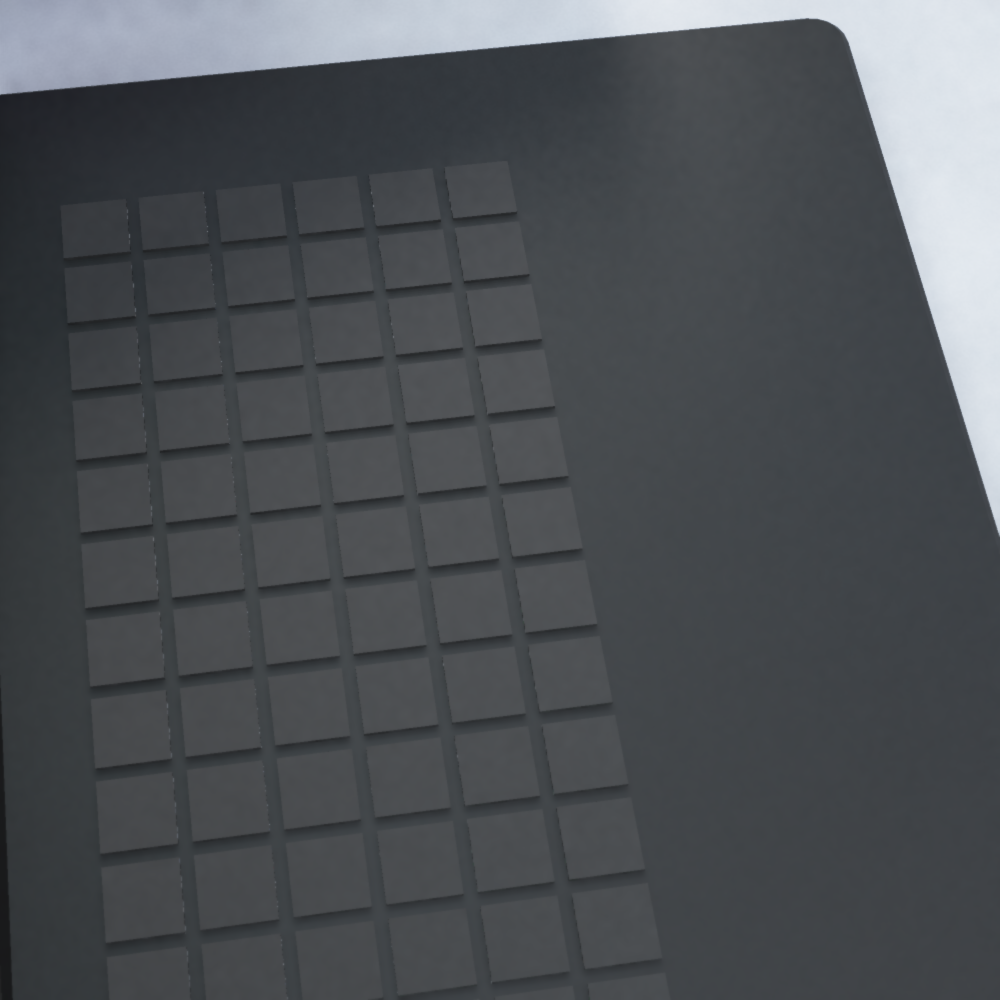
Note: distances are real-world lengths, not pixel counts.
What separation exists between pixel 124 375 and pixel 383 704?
0.104 meters

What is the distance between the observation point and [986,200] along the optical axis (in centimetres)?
53.3

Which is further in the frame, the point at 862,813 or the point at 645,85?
the point at 645,85

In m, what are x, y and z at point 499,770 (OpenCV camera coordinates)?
(0.000, 0.057, 0.438)

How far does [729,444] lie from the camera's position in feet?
1.577

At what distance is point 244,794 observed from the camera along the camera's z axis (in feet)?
1.422

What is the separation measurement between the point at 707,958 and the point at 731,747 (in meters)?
0.047

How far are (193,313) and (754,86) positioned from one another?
0.158 m

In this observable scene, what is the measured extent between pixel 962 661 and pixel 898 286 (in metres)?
0.101

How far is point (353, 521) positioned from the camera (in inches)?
18.36

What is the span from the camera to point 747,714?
0.447 metres

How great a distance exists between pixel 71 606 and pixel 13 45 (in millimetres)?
175

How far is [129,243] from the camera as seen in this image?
0.502 m

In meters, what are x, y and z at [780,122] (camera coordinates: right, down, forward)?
(0.072, -0.097, 0.528)

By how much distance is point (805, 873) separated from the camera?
0.430m

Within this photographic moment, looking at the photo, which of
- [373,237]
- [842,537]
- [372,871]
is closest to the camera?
[372,871]

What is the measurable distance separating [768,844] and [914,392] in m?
0.120

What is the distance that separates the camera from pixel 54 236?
503 mm

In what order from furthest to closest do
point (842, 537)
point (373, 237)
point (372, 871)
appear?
point (373, 237)
point (842, 537)
point (372, 871)

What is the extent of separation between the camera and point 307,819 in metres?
0.431

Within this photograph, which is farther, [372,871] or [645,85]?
[645,85]

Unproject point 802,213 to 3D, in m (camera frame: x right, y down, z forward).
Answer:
(0.075, -0.071, 0.514)
